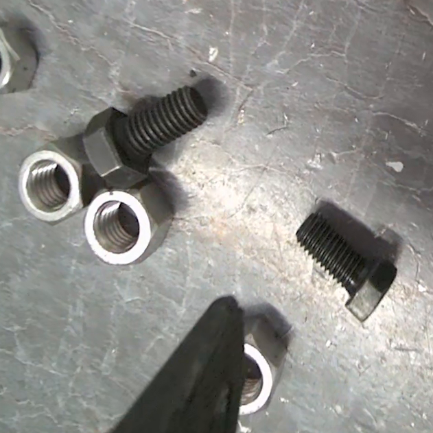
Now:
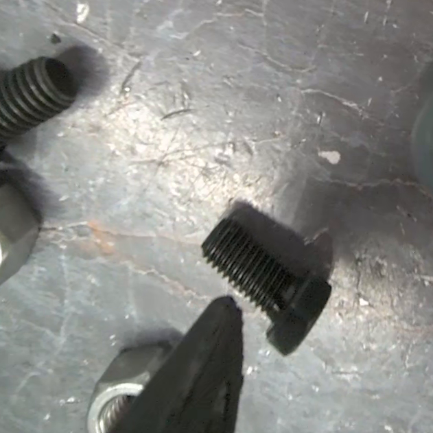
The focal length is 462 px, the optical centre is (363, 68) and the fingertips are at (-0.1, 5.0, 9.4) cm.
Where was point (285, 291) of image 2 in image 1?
[360, 271]
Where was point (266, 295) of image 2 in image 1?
[345, 273]
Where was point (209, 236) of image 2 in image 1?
[301, 226]
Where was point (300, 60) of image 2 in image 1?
[373, 89]
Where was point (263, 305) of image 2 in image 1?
[343, 282]
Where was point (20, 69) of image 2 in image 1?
[172, 94]
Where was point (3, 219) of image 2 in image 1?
[151, 207]
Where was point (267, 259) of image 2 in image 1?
[346, 246]
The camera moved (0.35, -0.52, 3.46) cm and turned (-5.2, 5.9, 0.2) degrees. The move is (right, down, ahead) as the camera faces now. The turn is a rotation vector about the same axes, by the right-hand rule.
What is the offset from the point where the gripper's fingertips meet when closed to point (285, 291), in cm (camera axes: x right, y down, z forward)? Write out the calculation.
Same point in image 1: (360, 271)
Lens distortion: small
Without the rotation = (360, 271) rotated by (5.2, -5.9, -0.2) degrees = (314, 224)
Shift in y = 224 - 291 = -67 px
Pixels from centre = 224 - 68 = 156 px
Depth = (focal length * move down - pixels from centre * move ahead) / shift = (462 * (-0.52) - 156 * 3.46) / (-67) = (-240.24 - 539.76) / (-67) = -780 / (-67) = 11.6 cm
Right of the camera: about -2.0 cm
Down from the camera: about 5.3 cm
Offset = (right, down, depth) - fingertips = (-2.0, 5.3, 11.6) - (-0.1, 5.0, 9.4) = (-1.9, 0.3, 2.2) cm
Between the fingers? no
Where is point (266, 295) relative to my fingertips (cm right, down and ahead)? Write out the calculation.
Same point in image 1: (345, 273)
Lens distortion: small
Without the rotation = (345, 273) rotated by (5.2, -5.9, -0.2) degrees = (299, 226)
Shift in y = 226 - 295 = -69 px
Pixels from centre = 226 - 68 = 158 px
Depth = (focal length * move down - pixels from centre * move ahead) / shift = (462 * (-0.52) - 158 * 3.46) / (-69) = (-240.24 - 546.68) / (-69) = -786.92 / (-69) = 11.4 cm
Right of the camera: about -2.4 cm
Down from the camera: about 5.3 cm
Offset = (right, down, depth) - fingertips = (-2.4, 5.3, 11.4) - (-0.1, 5.0, 9.4) = (-2.3, 0.3, 2.0) cm
Between the fingers? no
